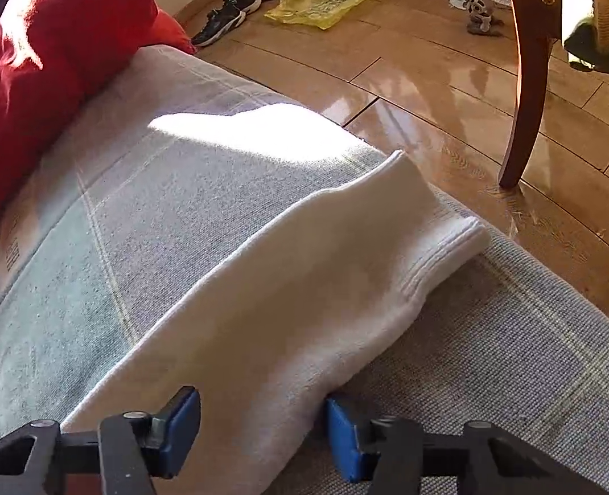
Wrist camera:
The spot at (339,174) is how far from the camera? 23.9 cm
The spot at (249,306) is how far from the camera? 14.4 cm
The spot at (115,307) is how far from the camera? 23.2 cm
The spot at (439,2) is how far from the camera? 112.7 cm
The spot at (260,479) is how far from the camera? 12.7 cm
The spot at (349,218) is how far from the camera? 15.6 cm
